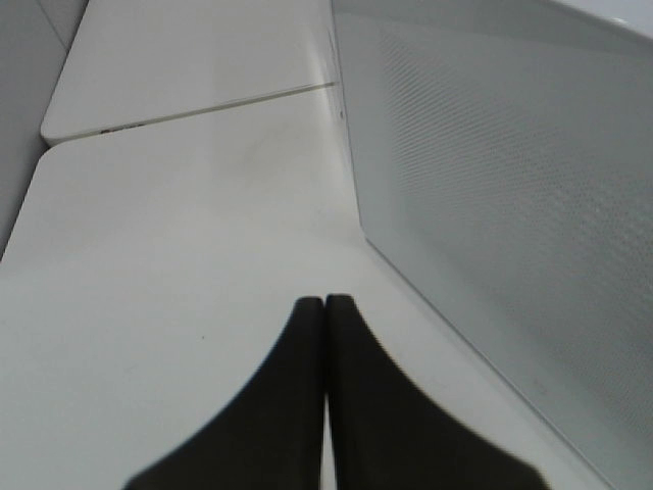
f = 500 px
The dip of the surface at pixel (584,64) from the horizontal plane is 89°.
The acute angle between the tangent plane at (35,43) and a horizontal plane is 89°.
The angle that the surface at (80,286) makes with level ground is 0°.
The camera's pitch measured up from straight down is 39°.
